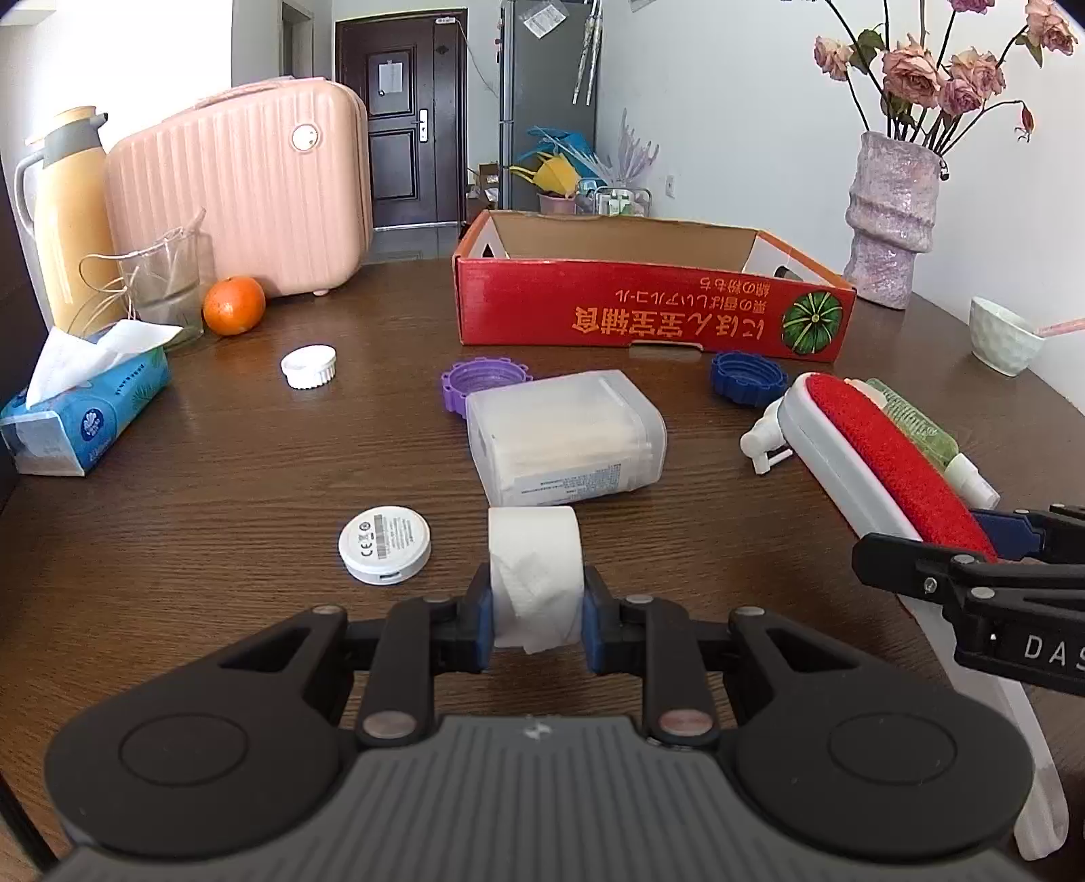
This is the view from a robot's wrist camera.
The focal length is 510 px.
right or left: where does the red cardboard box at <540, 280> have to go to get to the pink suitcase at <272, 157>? Left.
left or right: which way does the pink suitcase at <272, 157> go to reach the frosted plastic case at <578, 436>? Right.
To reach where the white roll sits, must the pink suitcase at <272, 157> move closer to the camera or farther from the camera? Closer.
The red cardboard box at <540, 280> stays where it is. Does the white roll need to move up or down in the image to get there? Up.
